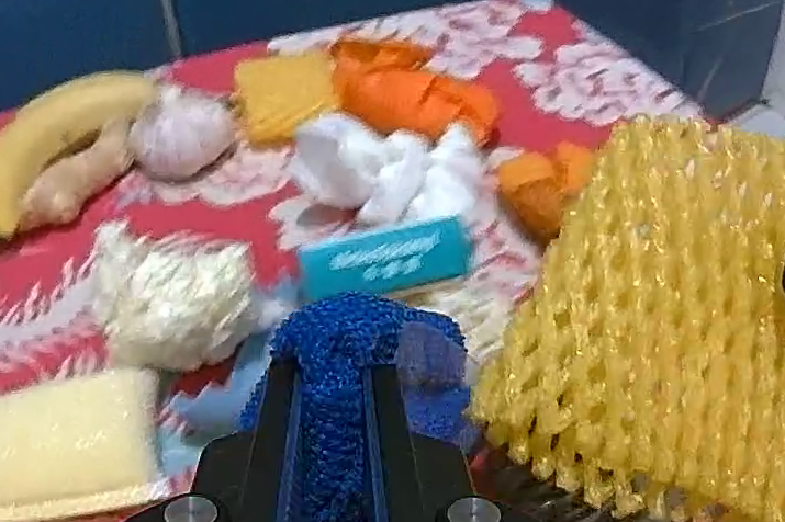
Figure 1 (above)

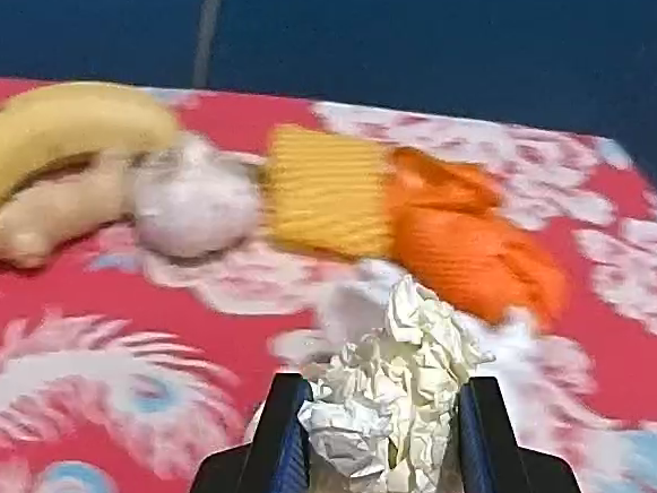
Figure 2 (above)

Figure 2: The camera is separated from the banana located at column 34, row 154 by twenty-eight centimetres.
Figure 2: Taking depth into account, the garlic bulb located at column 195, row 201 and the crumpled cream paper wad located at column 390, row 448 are eighteen centimetres apart.
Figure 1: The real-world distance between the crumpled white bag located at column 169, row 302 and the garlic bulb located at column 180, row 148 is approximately thirteen centimetres.
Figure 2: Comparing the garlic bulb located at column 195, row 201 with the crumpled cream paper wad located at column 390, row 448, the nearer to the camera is the crumpled cream paper wad.
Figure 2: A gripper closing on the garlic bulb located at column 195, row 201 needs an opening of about five centimetres.
